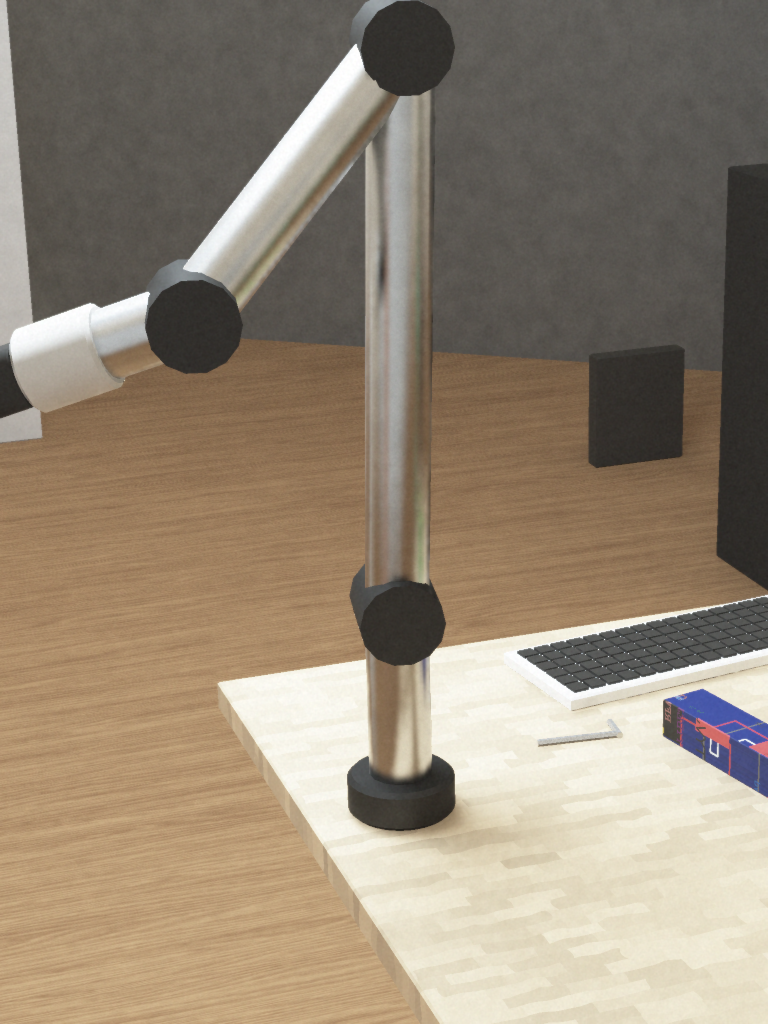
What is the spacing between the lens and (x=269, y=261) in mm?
1497

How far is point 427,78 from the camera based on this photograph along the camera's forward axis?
4.945ft

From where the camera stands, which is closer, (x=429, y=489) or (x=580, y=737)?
(x=429, y=489)

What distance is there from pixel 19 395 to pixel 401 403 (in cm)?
29.8

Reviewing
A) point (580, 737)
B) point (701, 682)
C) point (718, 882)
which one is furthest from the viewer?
point (701, 682)

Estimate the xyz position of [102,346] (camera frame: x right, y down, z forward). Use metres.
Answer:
(-0.207, -0.122, 1.493)

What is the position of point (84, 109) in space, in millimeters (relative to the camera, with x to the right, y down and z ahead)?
(-891, -1197, 6028)

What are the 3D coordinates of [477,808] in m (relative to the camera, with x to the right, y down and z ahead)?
(0.080, 0.254, 1.736)

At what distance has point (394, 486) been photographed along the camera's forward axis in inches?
63.75

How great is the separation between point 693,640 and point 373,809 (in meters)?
0.477

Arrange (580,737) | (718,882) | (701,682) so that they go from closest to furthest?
(718,882), (580,737), (701,682)

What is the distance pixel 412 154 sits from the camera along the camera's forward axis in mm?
1536

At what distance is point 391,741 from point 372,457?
24.6 cm

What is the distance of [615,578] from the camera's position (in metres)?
4.103

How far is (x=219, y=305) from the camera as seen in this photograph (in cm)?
146.5

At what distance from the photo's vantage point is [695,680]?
77.68 inches

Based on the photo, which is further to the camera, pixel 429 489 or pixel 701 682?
pixel 701 682

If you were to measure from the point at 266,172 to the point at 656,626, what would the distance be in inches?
30.38

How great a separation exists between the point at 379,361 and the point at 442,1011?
499mm

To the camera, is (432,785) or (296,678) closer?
(432,785)

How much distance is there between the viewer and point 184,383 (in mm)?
5612

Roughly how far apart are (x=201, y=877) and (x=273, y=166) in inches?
66.70

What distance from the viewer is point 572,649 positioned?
6.618 feet
